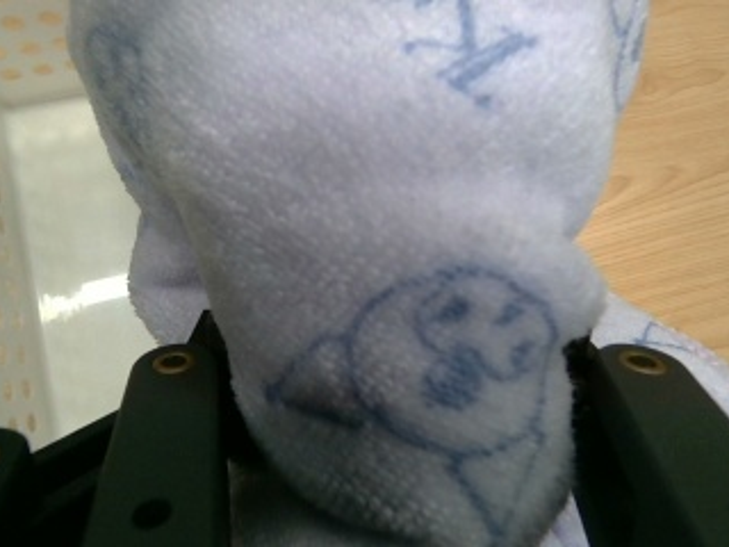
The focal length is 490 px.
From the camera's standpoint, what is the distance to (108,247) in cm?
23.8

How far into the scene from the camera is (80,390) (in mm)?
224

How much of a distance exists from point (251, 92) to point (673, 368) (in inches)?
2.84

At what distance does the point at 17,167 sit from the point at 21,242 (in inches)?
1.58

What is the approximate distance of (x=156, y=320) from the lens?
0.100 meters

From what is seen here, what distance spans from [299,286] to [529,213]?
0.031 metres

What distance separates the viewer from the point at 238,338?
2.68 inches

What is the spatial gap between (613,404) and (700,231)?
1.014 ft

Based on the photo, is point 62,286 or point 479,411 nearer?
point 479,411

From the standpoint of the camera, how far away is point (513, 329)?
6.5 centimetres

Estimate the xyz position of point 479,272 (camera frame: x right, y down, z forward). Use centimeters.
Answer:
(1.4, 0.0, 6.2)

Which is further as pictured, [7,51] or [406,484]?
[7,51]

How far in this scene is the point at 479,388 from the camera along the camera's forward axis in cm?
6.4

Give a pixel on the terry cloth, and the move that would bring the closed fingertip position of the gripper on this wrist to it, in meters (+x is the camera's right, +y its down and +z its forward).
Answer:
(390,263), offset (0.002, -0.008, -0.052)

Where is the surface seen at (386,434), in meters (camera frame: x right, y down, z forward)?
(0.003, 0.021, 0.064)

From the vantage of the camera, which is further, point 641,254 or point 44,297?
point 641,254

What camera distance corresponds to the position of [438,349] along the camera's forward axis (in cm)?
6.3

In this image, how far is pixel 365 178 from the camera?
2.38 inches
